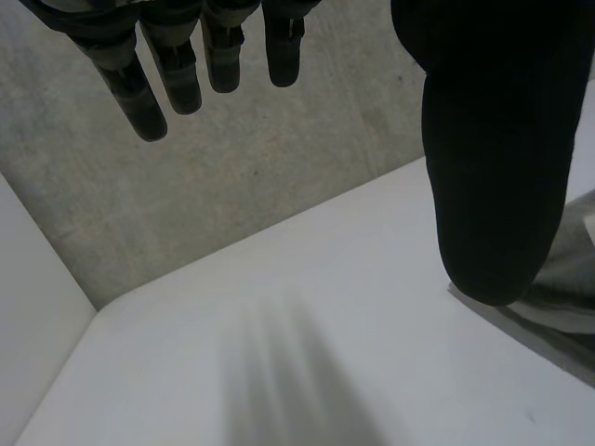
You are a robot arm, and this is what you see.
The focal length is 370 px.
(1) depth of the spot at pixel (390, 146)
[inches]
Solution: 27.1 inches
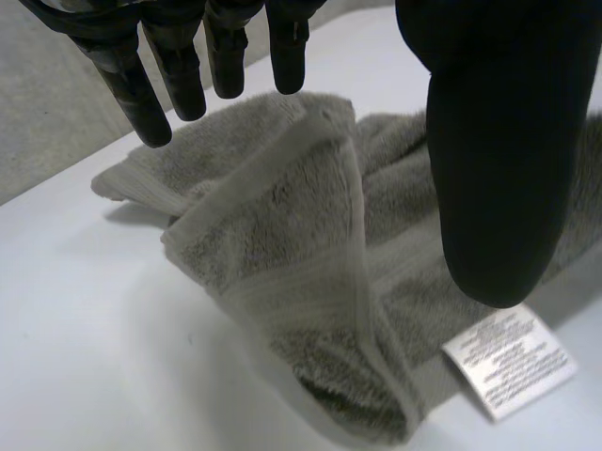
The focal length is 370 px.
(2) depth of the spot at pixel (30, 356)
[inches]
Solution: 11.4 inches
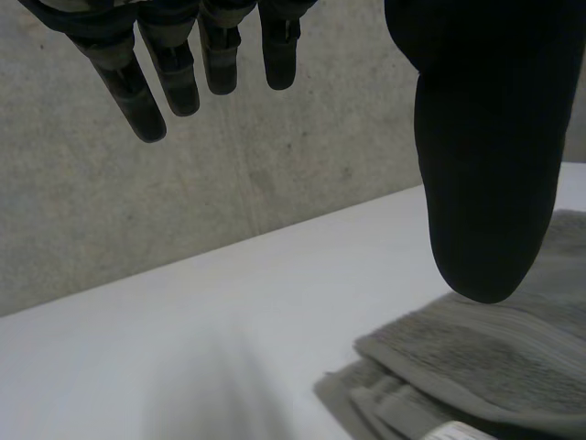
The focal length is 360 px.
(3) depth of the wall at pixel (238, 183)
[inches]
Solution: 26.2 inches
